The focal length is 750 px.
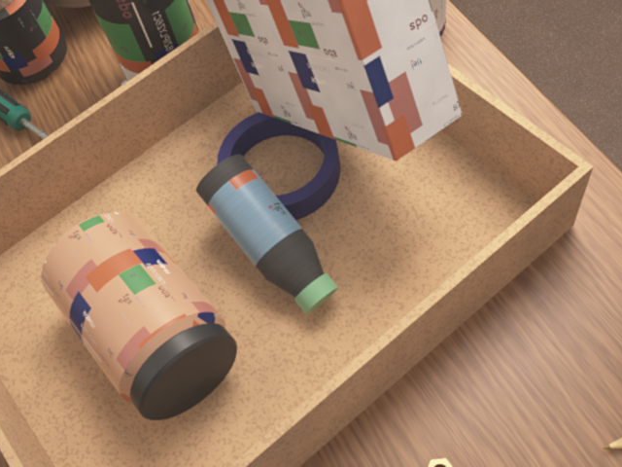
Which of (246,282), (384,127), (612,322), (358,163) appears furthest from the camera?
(358,163)

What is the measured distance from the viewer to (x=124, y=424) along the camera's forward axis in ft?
1.72

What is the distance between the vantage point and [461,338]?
0.53 m

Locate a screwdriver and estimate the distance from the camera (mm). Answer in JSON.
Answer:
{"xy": [7, 109], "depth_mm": 665}

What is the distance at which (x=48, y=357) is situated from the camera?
0.56 m

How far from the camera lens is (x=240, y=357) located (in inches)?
21.21

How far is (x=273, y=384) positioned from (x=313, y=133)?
0.21 meters

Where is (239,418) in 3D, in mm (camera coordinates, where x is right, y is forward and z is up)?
(-49, 516, -127)

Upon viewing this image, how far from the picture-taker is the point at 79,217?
2.033 feet

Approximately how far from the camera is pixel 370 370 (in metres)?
0.47

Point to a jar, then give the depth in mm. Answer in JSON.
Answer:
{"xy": [138, 315], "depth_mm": 472}

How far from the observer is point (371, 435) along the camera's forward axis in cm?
50.2

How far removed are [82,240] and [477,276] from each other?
264 millimetres

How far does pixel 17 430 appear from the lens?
0.49 metres

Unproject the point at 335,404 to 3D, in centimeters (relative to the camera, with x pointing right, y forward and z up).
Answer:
(1.5, 46.2, -10.5)

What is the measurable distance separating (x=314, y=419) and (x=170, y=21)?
0.34m

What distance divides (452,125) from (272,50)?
16.1 centimetres

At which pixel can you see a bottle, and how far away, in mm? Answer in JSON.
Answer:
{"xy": [265, 232], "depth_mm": 527}

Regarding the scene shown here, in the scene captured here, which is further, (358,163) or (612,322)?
(358,163)

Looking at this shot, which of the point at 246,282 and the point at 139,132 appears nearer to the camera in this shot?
the point at 246,282
